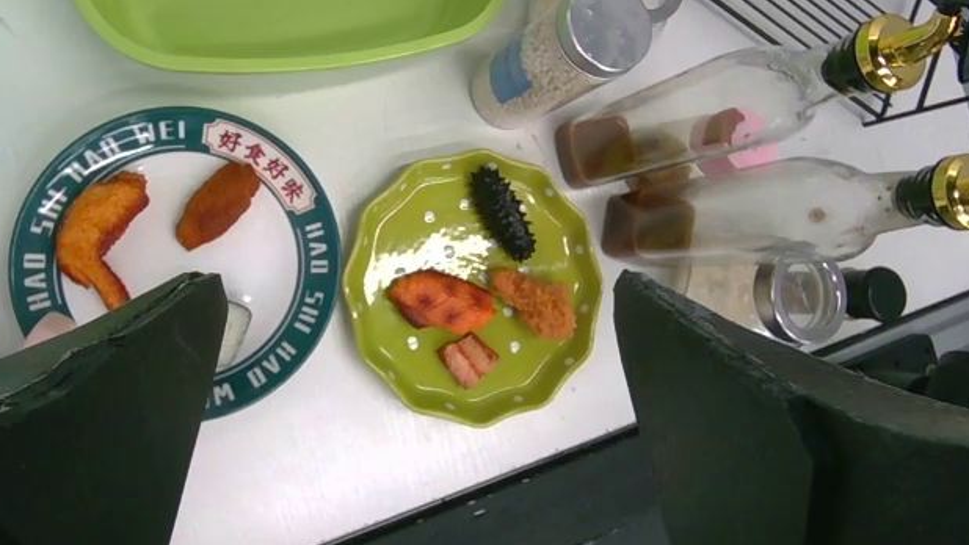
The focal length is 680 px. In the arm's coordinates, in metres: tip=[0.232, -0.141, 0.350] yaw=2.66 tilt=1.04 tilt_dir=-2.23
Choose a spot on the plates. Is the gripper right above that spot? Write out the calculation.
Plates: pixel (427, 376)
Going straight down, the gripper lands at: (276, 295)
Gap right in the image ≈ 0.107 m
Gap up in the image ≈ -0.055 m
Image right, in the arm's axes = (cos(yaw), sin(yaw)) = (cos(2.66), sin(2.66)) = (-0.886, 0.463)
Image up, in the arm's axes = (-sin(yaw), cos(yaw)) = (-0.463, -0.886)
Move = gap right · image right + gap up · image up = 0.107 · (-0.886, 0.463) + (-0.055) · (-0.463, -0.886) = (-0.069, 0.098) m
New position = tip + move = (0.232, -0.141) + (-0.069, 0.098) = (0.163, -0.043) m
Distance to move = √((-0.069)² + 0.098²) = 0.120 m
Lined up (within 0.02 m)? 0.120 ≥ 0.02, so no
